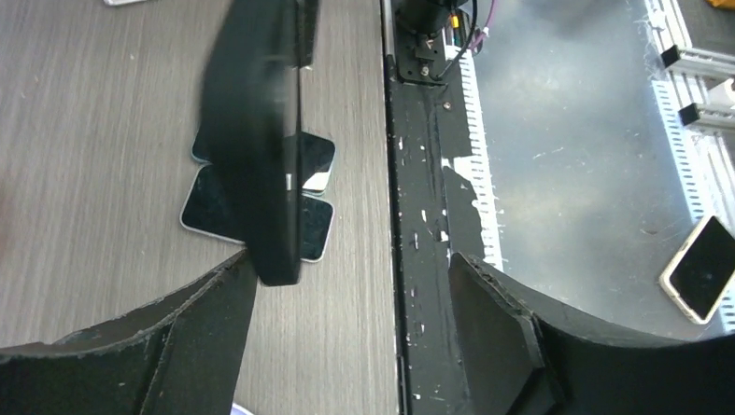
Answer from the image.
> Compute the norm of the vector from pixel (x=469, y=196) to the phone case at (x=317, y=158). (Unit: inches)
approx. 7.6 inches
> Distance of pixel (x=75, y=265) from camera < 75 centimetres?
yes
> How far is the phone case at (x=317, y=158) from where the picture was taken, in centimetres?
approx. 45.6 centimetres
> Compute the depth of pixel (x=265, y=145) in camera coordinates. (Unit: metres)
approx. 0.081 metres
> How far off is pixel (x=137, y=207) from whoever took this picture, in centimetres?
approx. 39.4 centimetres
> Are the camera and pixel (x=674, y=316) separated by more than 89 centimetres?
no
